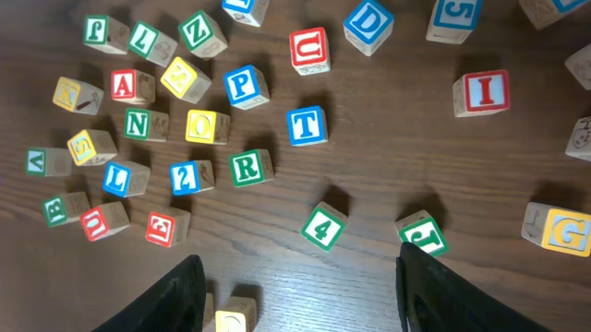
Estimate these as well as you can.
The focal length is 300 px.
If a pointer moved straight across the picture from right to left, would it pass the yellow cube at <208, 124> before the yellow block at <567, 230>? -> no
Which direction, left or right in the image, do you nudge the red-lettered cube at <481, 88> to move it nearer the yellow cube at <208, 124>? -> left
Would a rule saying the gripper must be to the left of the yellow block at <567, 230>, in the camera's view, be satisfied? -> yes
Could the gripper sweep through the whole left half of the photo and hit the red-lettered cube at <481, 88>? -> no
